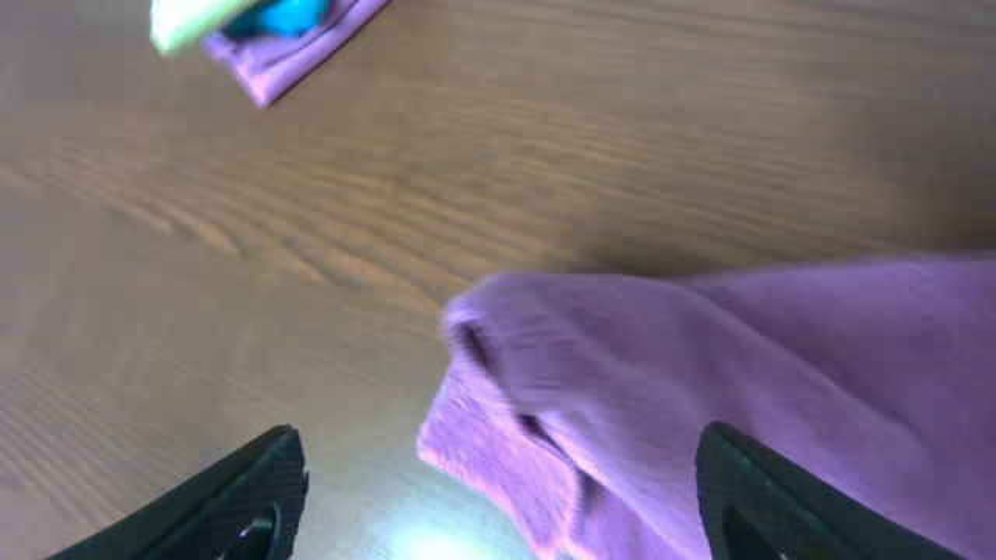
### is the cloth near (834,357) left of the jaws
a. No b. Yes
a. No

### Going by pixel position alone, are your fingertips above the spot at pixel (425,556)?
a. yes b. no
a. yes

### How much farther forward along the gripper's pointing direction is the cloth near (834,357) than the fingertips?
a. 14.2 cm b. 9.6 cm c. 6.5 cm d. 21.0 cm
b. 9.6 cm

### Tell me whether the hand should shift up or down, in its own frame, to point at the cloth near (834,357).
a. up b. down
b. down

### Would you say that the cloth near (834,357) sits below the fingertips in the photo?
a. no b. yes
a. no

